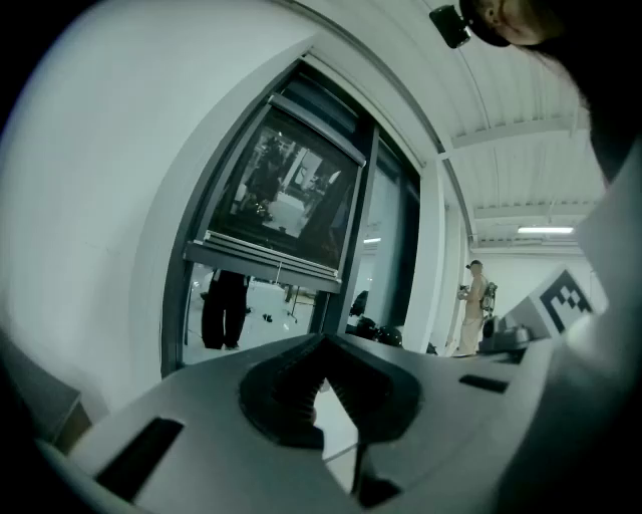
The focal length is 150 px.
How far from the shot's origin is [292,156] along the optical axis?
2.231ft

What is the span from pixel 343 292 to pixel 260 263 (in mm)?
469

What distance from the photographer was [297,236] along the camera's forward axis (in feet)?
2.332

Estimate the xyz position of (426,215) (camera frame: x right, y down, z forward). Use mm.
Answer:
(1055, -423, 1339)

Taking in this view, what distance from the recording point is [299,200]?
0.712 metres

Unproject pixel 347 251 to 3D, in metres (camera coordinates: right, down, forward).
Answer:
(0.144, -0.031, 0.877)

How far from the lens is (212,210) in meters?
0.480

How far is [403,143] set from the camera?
121.5 cm

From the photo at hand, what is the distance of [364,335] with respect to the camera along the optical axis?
1178 millimetres

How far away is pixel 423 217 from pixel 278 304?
60.80 inches

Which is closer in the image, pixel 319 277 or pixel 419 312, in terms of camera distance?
pixel 319 277

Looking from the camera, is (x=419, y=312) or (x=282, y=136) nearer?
(x=282, y=136)

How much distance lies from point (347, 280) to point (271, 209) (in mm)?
537

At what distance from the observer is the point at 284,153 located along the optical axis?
25.81 inches

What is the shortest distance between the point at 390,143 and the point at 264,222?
1.399 meters

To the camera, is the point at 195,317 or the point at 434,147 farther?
the point at 434,147

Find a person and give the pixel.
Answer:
(471, 307)

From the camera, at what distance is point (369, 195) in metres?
0.917
